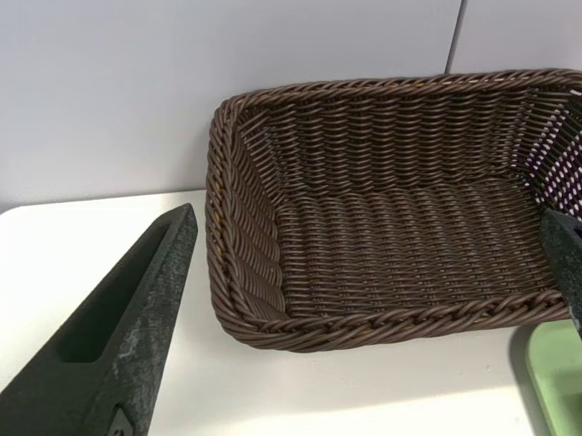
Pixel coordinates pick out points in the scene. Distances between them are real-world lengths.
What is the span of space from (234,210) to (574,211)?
265mm

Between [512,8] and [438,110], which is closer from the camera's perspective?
[512,8]

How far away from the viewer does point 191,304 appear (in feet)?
1.199

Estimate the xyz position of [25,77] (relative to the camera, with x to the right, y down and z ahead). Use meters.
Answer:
(-0.181, -0.096, 0.335)

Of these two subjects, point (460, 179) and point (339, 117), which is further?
point (460, 179)

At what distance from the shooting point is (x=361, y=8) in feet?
1.002

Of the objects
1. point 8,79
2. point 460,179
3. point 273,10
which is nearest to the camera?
point 273,10

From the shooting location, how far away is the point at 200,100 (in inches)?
14.05

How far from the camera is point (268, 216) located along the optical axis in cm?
37.5

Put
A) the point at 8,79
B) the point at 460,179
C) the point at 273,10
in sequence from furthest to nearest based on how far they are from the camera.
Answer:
the point at 460,179 → the point at 8,79 → the point at 273,10

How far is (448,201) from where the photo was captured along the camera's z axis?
1.290 feet

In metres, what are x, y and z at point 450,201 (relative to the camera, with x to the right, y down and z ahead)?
(0.139, -0.014, 0.392)

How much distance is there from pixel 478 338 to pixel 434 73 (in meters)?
0.202

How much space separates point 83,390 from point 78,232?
0.379m

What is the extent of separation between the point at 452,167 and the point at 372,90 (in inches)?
4.30

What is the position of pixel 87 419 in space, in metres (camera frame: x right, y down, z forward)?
(-0.028, 0.028, 0.066)

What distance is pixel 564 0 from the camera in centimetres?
30.4

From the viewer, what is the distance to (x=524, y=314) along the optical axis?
9.36 inches

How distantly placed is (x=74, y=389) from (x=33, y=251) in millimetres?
384

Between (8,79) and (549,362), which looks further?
(8,79)

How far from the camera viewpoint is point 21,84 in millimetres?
339

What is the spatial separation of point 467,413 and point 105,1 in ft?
1.155

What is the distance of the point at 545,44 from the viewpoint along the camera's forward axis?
1.081ft
